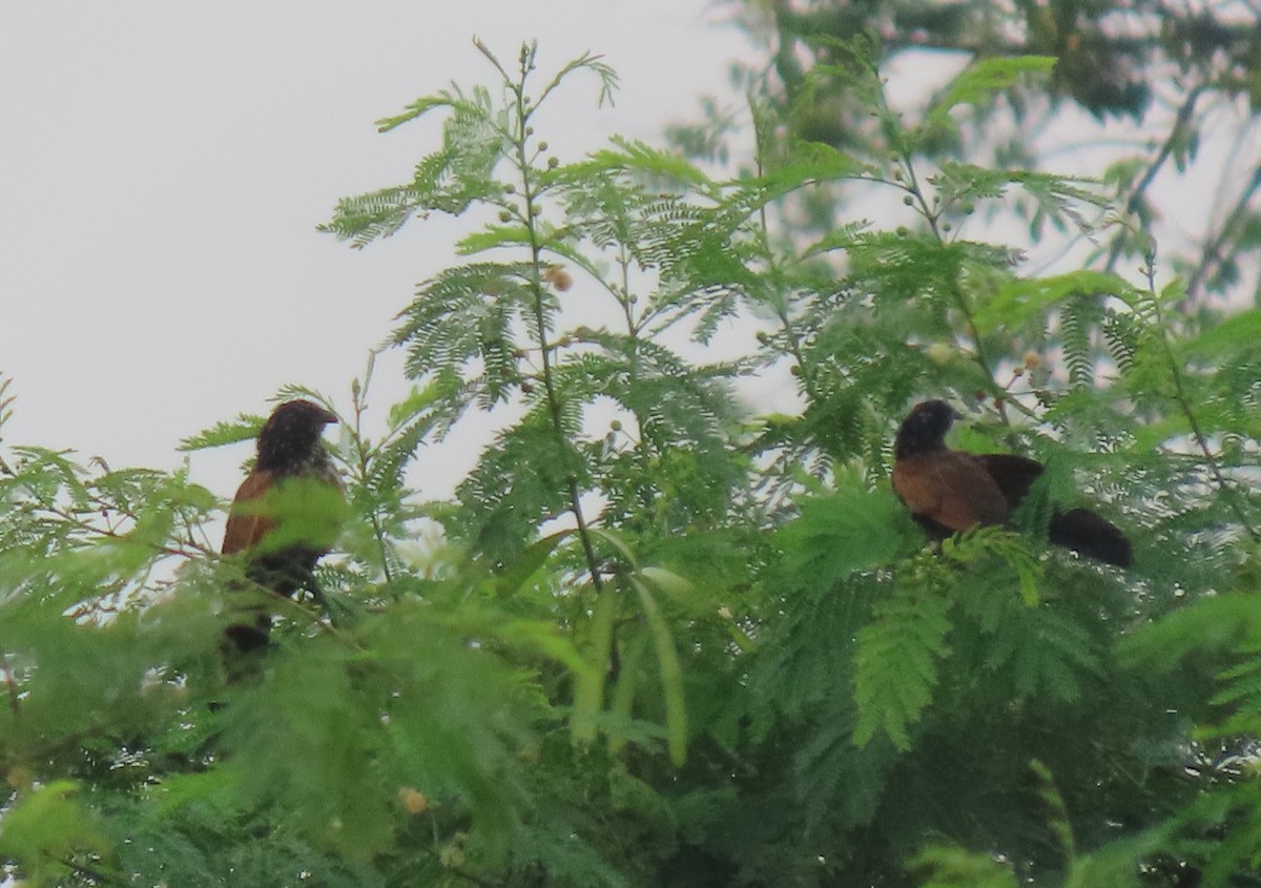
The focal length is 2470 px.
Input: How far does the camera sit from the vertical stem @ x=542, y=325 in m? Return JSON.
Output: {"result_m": 2.98}
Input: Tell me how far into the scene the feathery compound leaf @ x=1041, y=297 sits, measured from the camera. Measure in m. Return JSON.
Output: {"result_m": 2.65}
